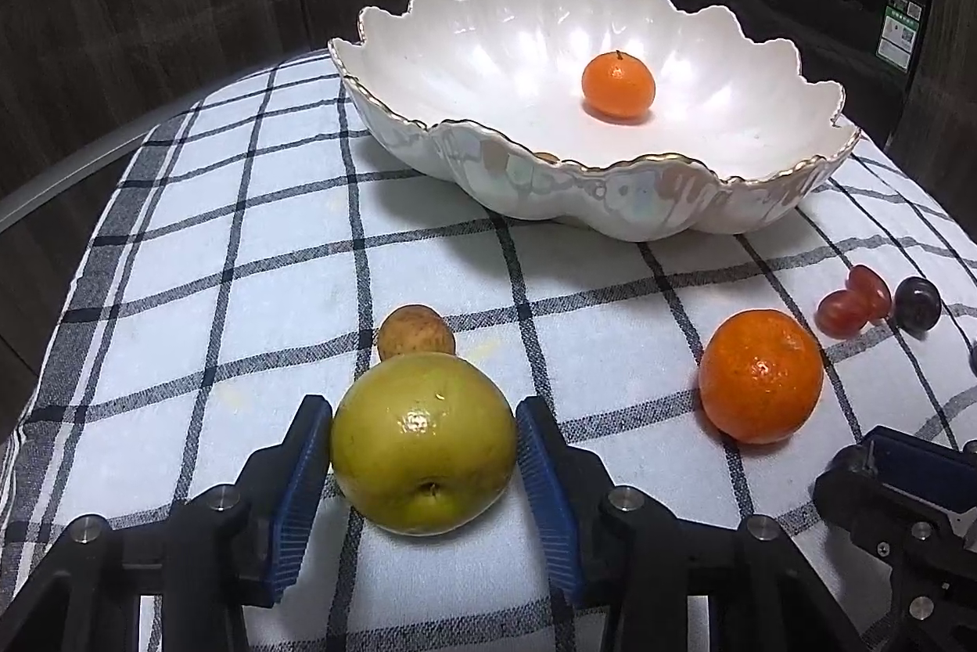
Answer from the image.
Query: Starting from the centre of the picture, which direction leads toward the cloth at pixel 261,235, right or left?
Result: left
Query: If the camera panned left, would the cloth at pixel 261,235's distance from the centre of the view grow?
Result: no
